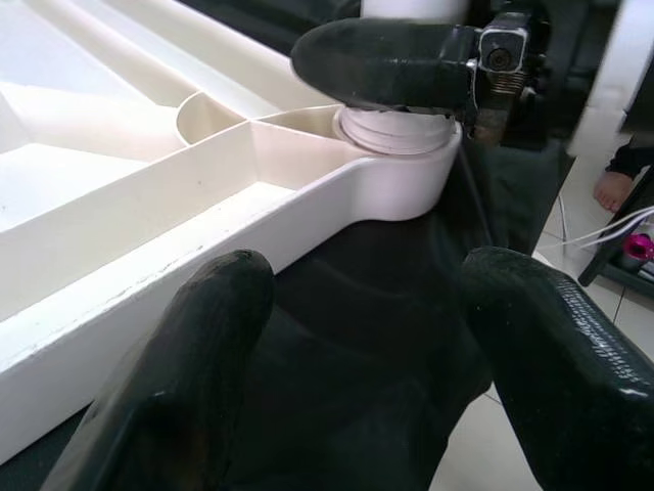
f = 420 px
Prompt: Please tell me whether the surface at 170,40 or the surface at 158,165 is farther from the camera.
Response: the surface at 170,40

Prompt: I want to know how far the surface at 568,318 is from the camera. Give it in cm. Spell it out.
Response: six centimetres

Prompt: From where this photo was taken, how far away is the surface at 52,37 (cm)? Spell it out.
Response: twenty-two centimetres

